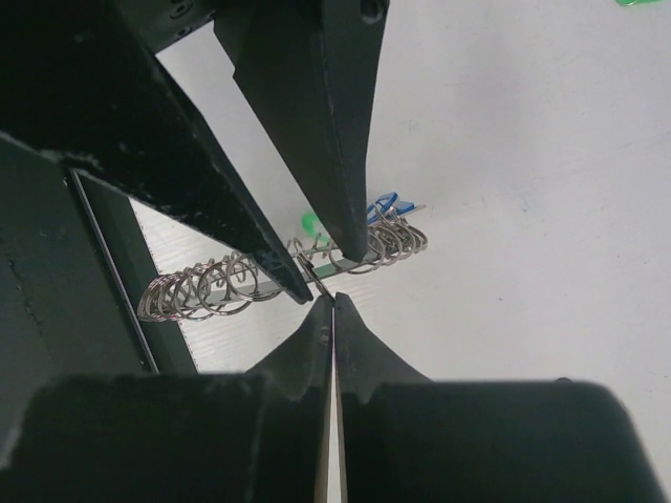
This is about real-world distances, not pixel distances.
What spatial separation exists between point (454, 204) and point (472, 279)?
65mm

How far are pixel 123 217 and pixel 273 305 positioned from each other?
5.30 inches

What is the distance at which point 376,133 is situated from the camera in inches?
12.71

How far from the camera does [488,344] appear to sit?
35.2 cm

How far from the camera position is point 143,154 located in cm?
6.1

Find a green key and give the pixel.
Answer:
(310, 223)

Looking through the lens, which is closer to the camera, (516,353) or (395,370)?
(395,370)

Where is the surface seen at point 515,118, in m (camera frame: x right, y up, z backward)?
(0.145, 0.113, -0.331)

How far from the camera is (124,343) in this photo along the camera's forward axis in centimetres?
32.3

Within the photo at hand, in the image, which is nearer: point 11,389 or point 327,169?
point 327,169

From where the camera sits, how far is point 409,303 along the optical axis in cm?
34.1

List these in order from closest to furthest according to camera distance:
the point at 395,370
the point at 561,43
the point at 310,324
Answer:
the point at 395,370, the point at 310,324, the point at 561,43

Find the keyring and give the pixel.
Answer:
(211, 285)

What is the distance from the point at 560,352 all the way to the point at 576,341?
0.057 feet

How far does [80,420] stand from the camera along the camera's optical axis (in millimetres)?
31

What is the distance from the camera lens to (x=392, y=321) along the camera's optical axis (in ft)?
1.121

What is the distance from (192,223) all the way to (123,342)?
0.292 metres

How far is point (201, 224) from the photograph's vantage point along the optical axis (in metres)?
0.080

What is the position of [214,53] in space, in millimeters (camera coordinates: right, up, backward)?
(-92, 152, -305)
